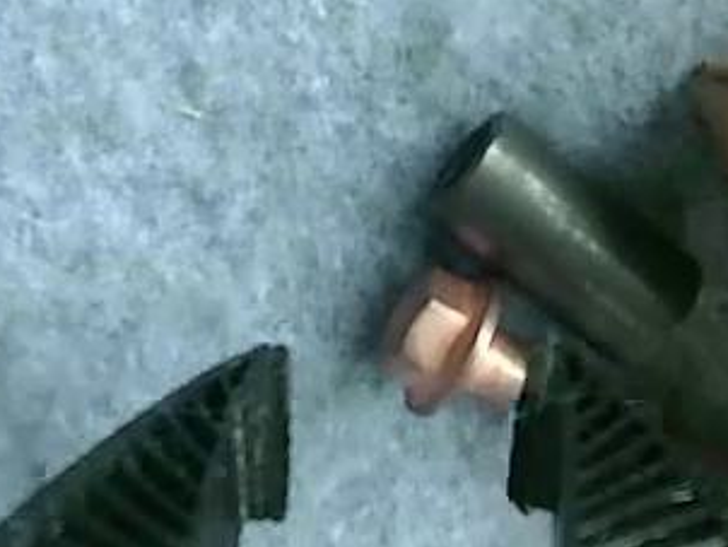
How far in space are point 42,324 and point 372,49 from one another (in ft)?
0.19

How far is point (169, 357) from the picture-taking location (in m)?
0.15

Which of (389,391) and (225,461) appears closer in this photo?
(225,461)

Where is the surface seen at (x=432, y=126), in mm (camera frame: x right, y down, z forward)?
(9, -20, 146)

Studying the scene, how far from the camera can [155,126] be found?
0.14m

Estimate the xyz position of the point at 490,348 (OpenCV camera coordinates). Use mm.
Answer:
(16, 9, 138)

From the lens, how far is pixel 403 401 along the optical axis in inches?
6.01

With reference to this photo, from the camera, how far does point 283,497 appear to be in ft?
0.40

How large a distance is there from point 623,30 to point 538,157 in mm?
25

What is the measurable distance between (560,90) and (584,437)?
5.5 cm

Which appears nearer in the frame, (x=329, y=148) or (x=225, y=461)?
(x=225, y=461)

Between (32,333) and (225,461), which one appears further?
(32,333)

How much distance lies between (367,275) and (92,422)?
0.137 ft

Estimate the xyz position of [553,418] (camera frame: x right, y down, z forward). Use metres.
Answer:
(0.020, 0.015, 0.116)

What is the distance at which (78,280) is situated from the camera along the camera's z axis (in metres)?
0.15

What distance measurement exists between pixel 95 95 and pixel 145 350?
35 mm

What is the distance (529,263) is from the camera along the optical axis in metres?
0.14

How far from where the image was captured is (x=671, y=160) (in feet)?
0.49

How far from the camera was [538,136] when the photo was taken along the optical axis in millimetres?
147

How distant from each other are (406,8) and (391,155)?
0.78 inches

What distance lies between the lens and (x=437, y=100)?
14.6 cm
